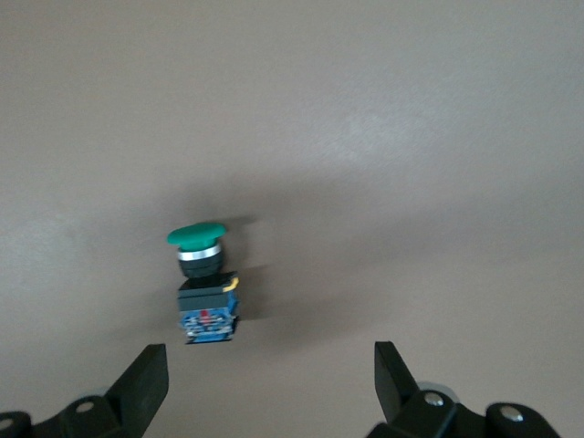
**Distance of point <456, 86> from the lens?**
23.7 cm.

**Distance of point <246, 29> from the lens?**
23.8 cm.

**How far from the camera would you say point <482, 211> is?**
24.8 cm.

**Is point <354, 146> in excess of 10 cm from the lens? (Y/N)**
Y.

